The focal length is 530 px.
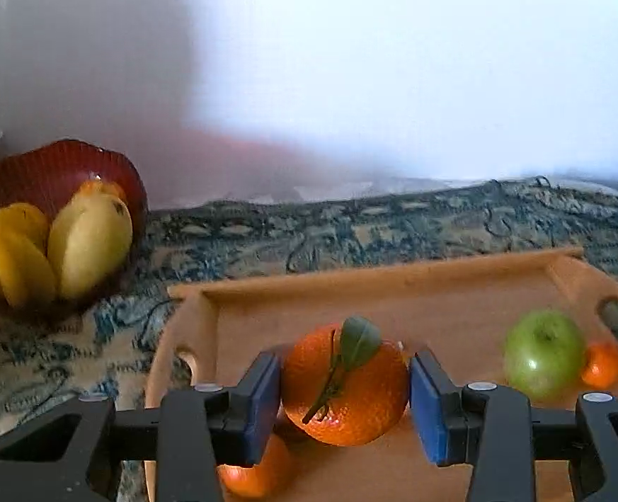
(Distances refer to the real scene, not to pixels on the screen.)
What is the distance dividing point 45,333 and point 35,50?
15.35 inches

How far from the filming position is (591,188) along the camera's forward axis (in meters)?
0.650

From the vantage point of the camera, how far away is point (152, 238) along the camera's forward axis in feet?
1.932

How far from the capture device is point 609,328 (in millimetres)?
375

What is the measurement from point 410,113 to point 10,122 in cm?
56.2

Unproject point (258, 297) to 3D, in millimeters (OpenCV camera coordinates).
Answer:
(-43, 39, 444)

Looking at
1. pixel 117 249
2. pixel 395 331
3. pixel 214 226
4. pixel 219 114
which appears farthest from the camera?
pixel 219 114

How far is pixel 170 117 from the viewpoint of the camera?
0.665m

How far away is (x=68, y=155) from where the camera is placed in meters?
0.550

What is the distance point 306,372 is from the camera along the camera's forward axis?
0.449 feet

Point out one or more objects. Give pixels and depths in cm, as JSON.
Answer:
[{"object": "wooden tray", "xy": [379, 285], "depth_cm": 45.1}, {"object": "green leaf", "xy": [360, 341], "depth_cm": 14.0}, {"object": "green apple", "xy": [543, 363], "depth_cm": 30.8}, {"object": "red bowl", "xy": [67, 165], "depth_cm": 54.8}, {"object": "small tangerine", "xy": [602, 363], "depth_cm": 31.9}, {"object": "patterned cloth", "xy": [350, 222], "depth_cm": 59.4}]

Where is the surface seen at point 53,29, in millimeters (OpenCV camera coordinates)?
(-340, -285, 590)

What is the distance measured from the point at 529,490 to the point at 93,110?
0.706 meters

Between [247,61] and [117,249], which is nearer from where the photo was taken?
[117,249]

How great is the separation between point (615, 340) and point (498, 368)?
10.2 cm

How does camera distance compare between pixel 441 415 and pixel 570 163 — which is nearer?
pixel 441 415

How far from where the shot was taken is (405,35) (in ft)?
2.053

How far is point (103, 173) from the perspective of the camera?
0.545 m
